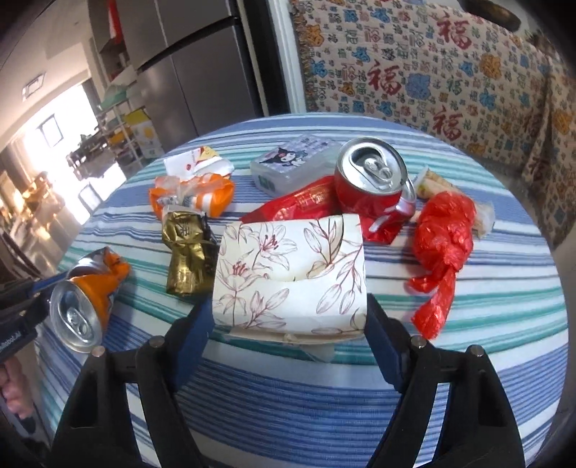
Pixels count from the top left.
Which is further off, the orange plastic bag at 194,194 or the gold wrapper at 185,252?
orange plastic bag

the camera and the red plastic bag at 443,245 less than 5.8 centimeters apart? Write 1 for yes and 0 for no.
0

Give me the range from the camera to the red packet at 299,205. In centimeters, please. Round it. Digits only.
17

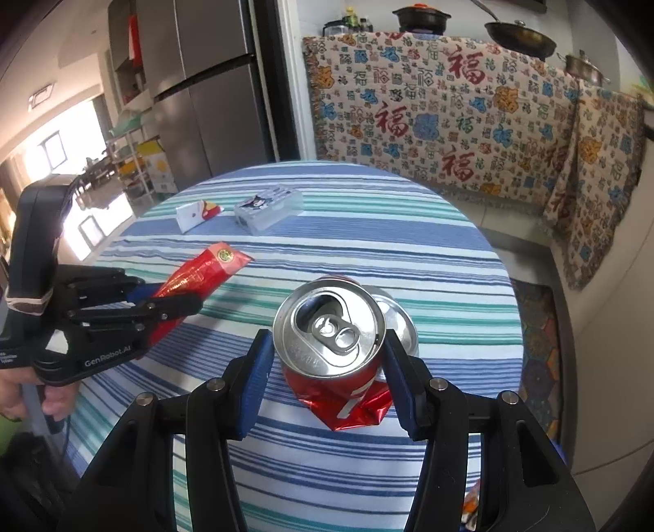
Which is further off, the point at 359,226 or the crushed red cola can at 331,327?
point at 359,226

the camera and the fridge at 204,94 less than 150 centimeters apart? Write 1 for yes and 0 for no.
1

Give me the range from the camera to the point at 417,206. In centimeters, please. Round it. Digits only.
35

